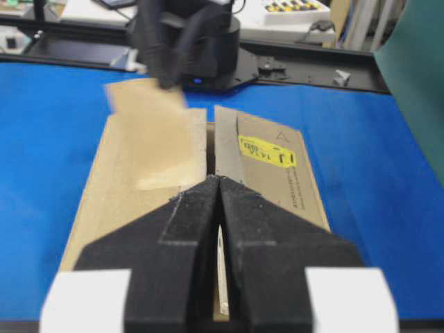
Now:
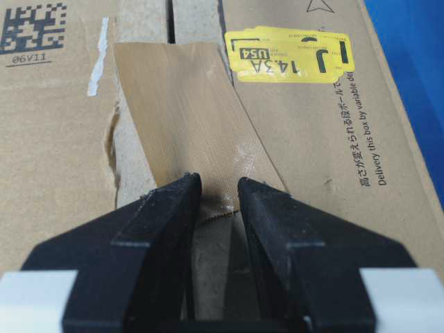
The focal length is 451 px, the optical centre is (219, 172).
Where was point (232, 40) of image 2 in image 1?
[241, 139]
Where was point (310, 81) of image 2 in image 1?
[275, 164]
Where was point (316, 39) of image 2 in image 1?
[279, 150]
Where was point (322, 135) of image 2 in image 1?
[278, 185]
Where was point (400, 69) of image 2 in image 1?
[331, 195]
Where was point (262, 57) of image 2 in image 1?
[254, 149]
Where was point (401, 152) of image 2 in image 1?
[313, 199]
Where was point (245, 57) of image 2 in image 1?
[246, 147]
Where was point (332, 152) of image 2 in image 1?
[281, 192]
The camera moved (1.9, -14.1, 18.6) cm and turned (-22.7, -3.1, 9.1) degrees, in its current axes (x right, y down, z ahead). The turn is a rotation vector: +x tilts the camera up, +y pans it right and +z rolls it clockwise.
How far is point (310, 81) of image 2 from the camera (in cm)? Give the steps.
Same point in image 1: (275, 164)
Lens distortion: small
With the camera's turn undone = (275, 164) rotated by (22.7, 3.1, -9.1) degrees = (289, -39)
Shift in y = -39 - 81 = -120 px
Pixels from centre = -39 - 172 = -211 px
Depth = (focal length × move down - pixels from centre × move ahead) / shift = (451 × (-14.1) - (-211) × 18.6) / (-120) = (-6359.1 - (-3924.6)) / (-120) = -2434.5 / (-120) = 20.3 cm
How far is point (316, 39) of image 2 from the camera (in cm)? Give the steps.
Same point in image 1: (279, 150)
Lens distortion: small
With the camera's turn undone = (279, 150) rotated by (22.7, 3.1, -9.1) degrees = (292, -57)
Shift in y = -57 - 39 = -96 px
Pixels from centre = -57 - 172 = -229 px
Depth = (focal length × move down - pixels from centre × move ahead) / shift = (451 × (-14.1) - (-229) × 18.6) / (-96) = (-6359.1 - (-4259.4)) / (-96) = -2099.7 / (-96) = 21.9 cm
